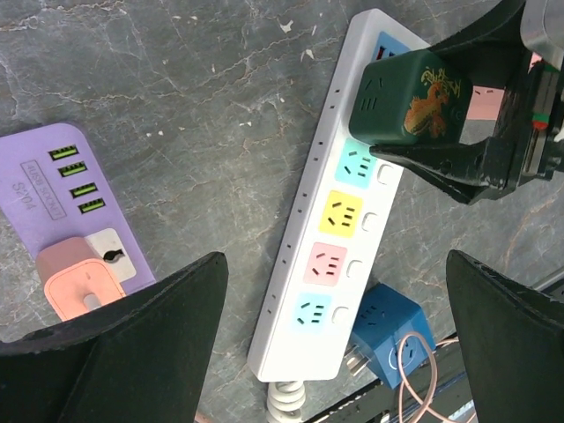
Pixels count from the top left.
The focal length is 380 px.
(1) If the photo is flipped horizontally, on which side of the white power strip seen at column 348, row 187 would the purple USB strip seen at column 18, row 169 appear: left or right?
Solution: Right
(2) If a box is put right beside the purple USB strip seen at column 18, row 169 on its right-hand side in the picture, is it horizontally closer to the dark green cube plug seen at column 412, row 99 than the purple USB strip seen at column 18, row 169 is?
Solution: Yes
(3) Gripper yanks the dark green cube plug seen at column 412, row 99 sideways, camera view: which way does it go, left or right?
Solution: Left
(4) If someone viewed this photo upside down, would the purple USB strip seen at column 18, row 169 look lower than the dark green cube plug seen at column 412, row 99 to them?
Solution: No
